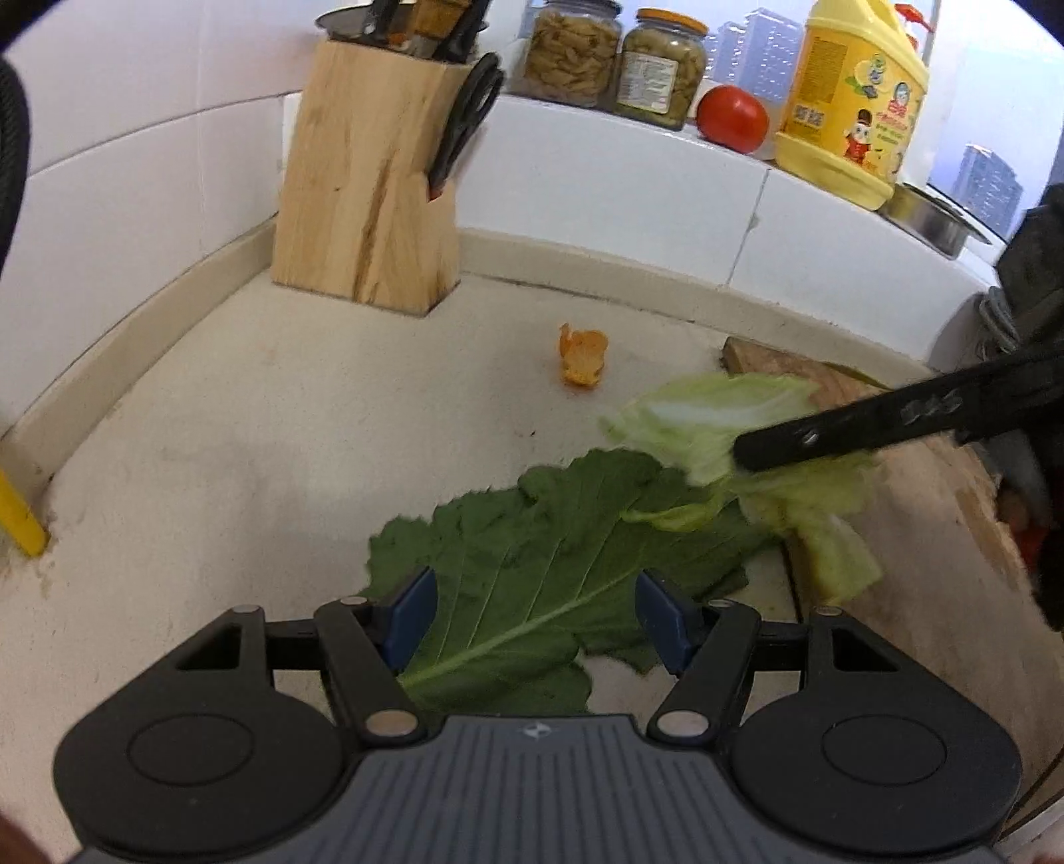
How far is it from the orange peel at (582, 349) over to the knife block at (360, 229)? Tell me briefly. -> distance from the orange peel at (582, 349) to the knife block at (360, 229) is roughly 18.8 centimeters
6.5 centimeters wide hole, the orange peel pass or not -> yes
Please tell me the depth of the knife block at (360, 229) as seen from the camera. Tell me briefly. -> The knife block at (360, 229) lies at roughly 32.5 centimeters from the camera.
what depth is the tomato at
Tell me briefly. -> The camera sees the tomato at a depth of 33.6 centimeters.
